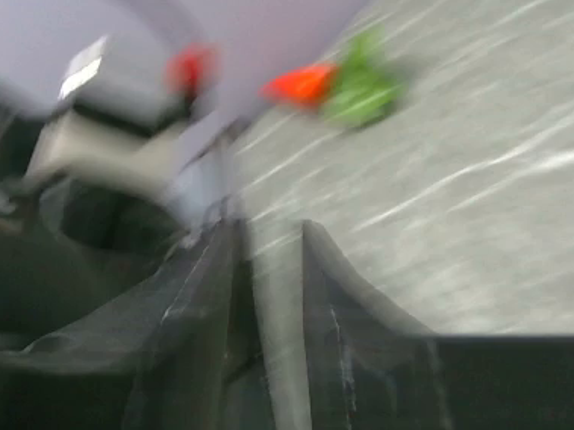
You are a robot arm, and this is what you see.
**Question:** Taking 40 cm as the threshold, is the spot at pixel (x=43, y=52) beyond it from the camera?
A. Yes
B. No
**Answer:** A

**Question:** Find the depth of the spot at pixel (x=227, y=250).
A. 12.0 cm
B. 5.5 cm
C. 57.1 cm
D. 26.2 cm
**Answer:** A

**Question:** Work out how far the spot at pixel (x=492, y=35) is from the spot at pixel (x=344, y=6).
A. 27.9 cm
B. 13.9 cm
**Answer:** A

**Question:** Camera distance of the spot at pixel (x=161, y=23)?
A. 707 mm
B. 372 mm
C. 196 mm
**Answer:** A

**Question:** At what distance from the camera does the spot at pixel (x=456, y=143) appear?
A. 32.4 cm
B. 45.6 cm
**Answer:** B

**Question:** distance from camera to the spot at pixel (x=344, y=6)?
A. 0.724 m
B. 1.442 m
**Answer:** A

